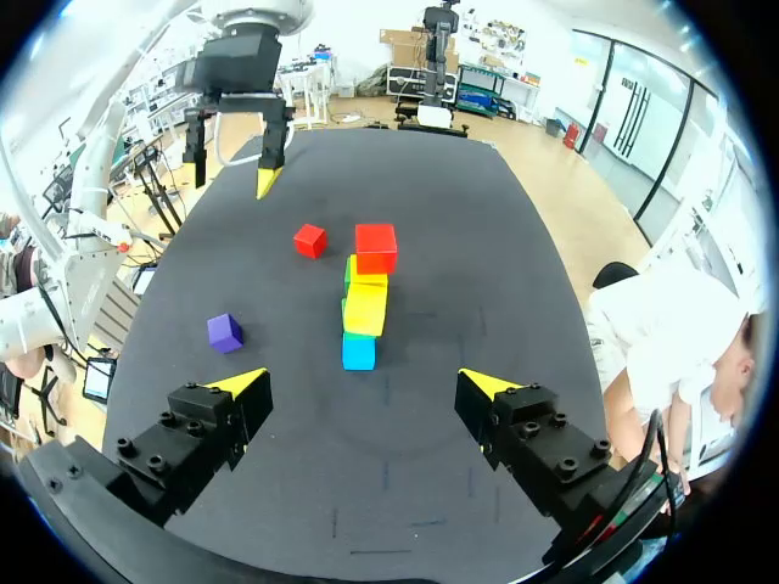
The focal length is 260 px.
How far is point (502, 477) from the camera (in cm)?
18.1
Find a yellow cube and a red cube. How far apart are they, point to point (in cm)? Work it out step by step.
Yellow cube: at (366, 298), depth ≈ 19.8 cm
Red cube: at (377, 246), depth ≈ 19.1 cm
Difference in the image plane ≈ 4.0 cm
Depth difference = 19.8 - 19.1 = 0.7 cm
Straight-line distance = sqrt(difference in the image plane^2 + depth difference^2) = sqrt(4.0^2 + 0.7^2) = 4.1 cm
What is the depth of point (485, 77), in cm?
272.7
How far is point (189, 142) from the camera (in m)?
0.21
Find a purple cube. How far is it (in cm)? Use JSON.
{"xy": [225, 337], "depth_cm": 23.2}
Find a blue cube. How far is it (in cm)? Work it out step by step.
Pixel: (358, 353)
Opposite edges: (342, 351), (375, 351)
Apparent size = 375 - 342 = 33 px
Real size ≈ 3.1 cm
Depth = focal length * real size / apparent size = 260 * 3.1 / 33 = 24.4 cm
